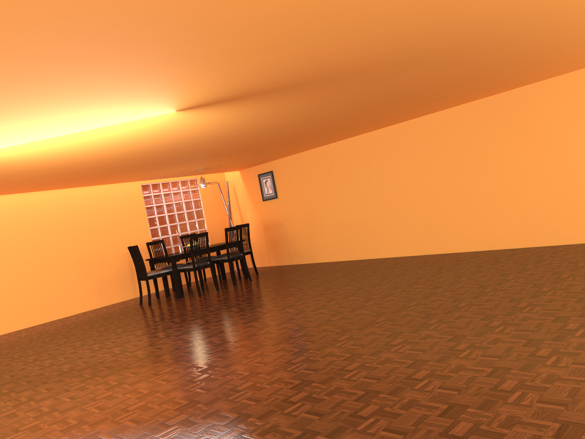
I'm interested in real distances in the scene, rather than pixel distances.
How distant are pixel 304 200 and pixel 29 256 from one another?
155 inches

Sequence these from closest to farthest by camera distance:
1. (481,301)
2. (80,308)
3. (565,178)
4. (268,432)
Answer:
(268,432), (481,301), (565,178), (80,308)

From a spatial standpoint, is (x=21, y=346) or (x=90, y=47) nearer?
(x=90, y=47)

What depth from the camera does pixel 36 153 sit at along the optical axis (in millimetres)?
4109

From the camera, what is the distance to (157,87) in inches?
114

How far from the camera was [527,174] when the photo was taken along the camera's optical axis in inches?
215

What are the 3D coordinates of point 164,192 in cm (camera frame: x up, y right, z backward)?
(44, -209, -828)

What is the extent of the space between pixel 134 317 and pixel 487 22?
186 inches

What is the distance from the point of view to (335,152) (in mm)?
7279

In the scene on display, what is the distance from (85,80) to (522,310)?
9.36 feet

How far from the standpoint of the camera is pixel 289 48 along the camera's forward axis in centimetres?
265

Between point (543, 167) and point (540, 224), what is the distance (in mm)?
617

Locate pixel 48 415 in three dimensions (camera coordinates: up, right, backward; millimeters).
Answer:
(-1104, -1375, -2859)

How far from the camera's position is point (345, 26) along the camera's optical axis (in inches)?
96.9

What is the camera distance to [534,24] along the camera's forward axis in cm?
305

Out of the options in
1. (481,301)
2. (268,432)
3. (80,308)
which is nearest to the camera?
(268,432)

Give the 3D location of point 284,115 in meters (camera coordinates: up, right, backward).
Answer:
(0.92, -0.07, -4.48)

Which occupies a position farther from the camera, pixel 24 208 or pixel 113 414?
pixel 24 208

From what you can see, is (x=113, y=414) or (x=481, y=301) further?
(x=481, y=301)

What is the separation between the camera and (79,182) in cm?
635

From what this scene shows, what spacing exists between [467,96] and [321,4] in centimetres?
368

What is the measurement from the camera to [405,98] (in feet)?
15.5

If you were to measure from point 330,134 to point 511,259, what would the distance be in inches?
101
